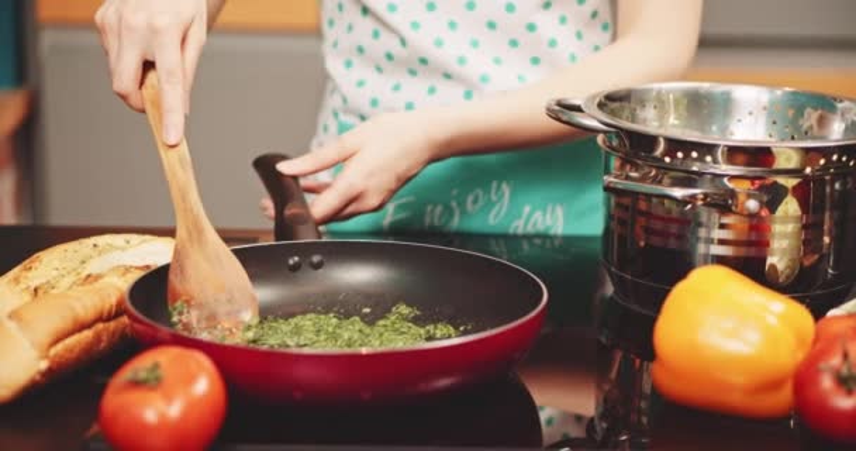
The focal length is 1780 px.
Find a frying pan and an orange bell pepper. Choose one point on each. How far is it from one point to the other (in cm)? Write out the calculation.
Frying pan: pixel (354, 293), depth ≈ 124.0 cm
Orange bell pepper: pixel (729, 344), depth ≈ 107.0 cm
Difference in the image plane ≈ 23.4 cm
Depth difference = 124.0 - 107.0 = 17.0 cm
Distance = √(difference in the image plane² + depth difference²) = √(23.4² + 17.0²) = 28.9 cm
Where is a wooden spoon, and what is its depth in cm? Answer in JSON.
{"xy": [196, 244], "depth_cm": 113.8}
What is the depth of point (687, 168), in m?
1.13
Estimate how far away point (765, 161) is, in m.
1.11
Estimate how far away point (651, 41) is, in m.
1.42
